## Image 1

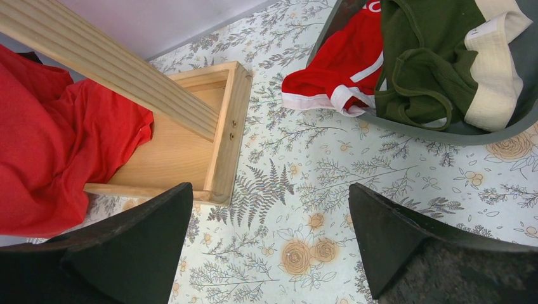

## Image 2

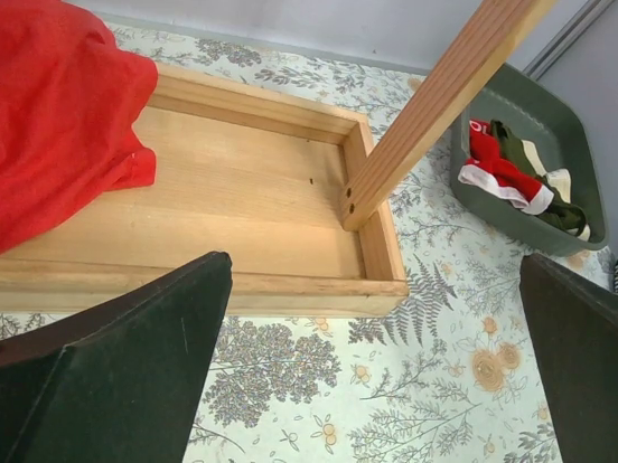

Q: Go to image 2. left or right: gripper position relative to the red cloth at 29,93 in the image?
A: right
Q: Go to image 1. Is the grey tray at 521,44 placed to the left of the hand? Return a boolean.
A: false
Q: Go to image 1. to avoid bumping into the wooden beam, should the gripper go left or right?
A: right
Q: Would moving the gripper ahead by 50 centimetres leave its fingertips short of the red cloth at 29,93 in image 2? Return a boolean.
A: false
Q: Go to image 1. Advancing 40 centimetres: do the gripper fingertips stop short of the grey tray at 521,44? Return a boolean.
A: false
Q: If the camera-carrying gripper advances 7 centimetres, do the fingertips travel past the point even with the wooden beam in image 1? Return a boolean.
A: false
